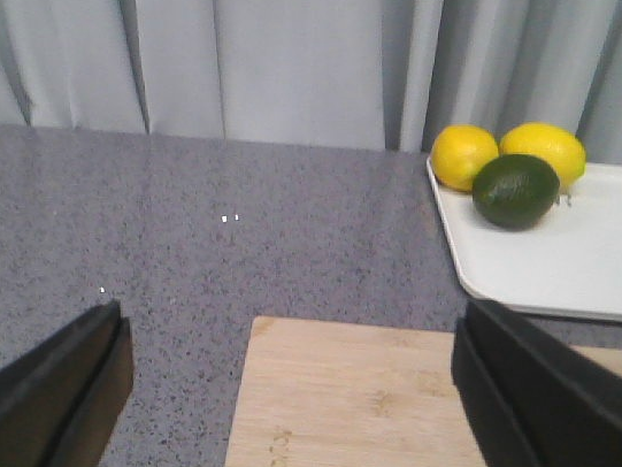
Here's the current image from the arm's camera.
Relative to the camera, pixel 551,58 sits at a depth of 63.9 centimeters.
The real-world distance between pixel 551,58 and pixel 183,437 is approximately 56.2 centimeters.
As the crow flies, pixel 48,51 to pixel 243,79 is 21.4 centimeters.
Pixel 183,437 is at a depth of 31.7 centimeters.
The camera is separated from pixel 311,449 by 29.9 centimeters.
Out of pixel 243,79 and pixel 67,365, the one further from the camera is pixel 243,79.
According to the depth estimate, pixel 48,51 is 60.6 centimeters from the camera.
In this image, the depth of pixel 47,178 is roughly 55.0 centimeters.
